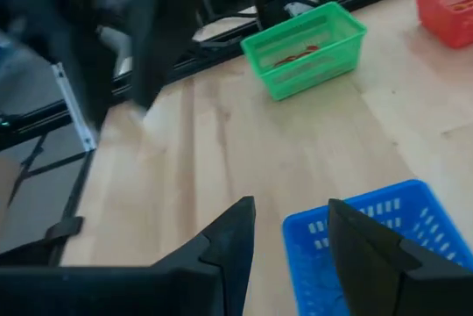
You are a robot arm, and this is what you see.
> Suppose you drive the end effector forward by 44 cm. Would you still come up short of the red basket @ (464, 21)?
no
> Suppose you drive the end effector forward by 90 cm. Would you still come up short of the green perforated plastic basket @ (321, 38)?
no
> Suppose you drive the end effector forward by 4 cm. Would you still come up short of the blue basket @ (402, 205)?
yes
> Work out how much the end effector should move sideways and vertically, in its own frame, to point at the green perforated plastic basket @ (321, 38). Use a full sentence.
The sideways and vertical offset from the gripper's axis to the green perforated plastic basket @ (321, 38) is 0.075 m right and 0.077 m up.
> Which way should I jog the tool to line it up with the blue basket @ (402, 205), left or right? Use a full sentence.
The blue basket @ (402, 205) is positioned to the gripper's right.
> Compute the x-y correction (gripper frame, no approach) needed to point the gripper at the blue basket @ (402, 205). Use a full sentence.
The alignment correction needed for the blue basket @ (402, 205) in the gripper's frame is 0.097 m right and 0.058 m down.
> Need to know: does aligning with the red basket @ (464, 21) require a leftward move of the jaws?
no
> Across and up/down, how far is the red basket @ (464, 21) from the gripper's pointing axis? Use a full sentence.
Aligning the claw with the red basket @ (464, 21) in the gripper's frame takes 0.224 m right and 0.091 m up.
